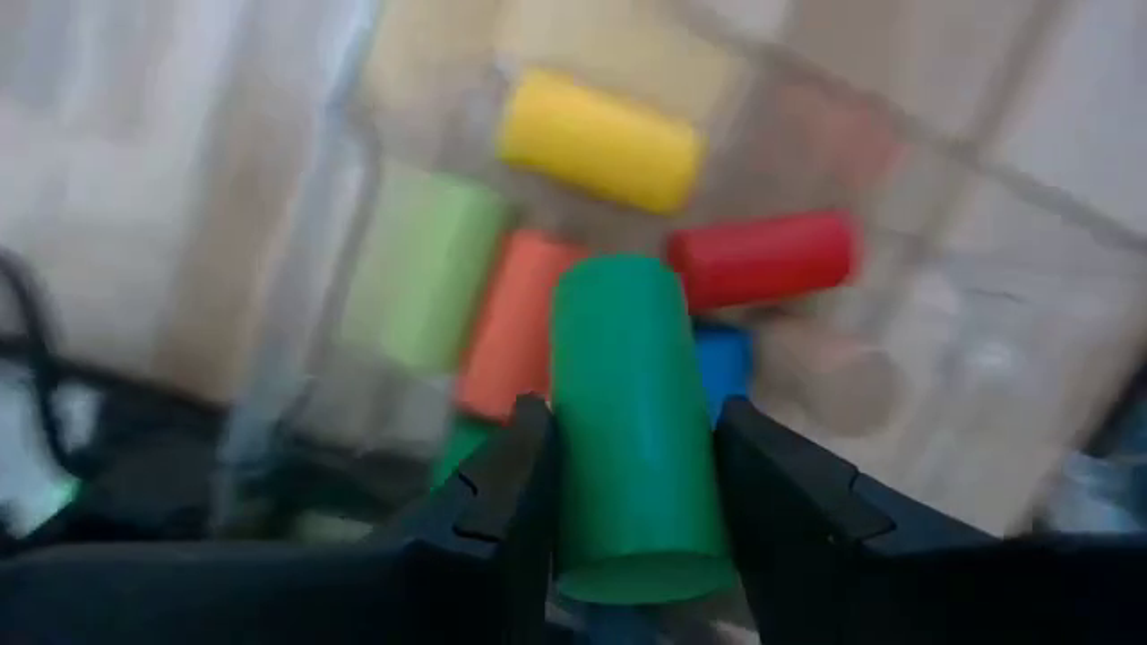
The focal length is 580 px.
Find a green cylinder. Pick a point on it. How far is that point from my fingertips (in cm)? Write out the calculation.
Where the fingertips would meet: at (632, 429), depth: about 11.0 cm
Green cylinder: at (624, 421), depth: about 9.7 cm
Ahead = object depth - fingertip depth = 9.7 - 11.0 = -1.3 cm
Right of the fingertips: about -0.2 cm
Down from the fingertips: about -0.3 cm
Distance = sqrt(ahead^2 + right^2 + down^2) = sqrt((-1.3)^2 + (-0.2)^2 + (-0.3)^2) = 1.3 cm
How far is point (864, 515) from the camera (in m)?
0.06
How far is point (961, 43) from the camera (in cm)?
21.8
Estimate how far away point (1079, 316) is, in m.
0.26
